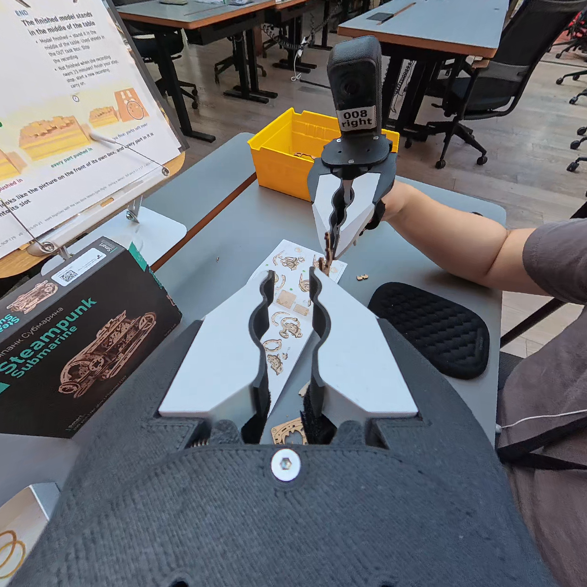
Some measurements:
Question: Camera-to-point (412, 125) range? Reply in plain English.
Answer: The depth is 235.7 centimetres.

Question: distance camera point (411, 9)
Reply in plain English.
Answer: It's about 160.9 centimetres away.

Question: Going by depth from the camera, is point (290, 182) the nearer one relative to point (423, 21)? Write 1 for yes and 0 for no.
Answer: 1

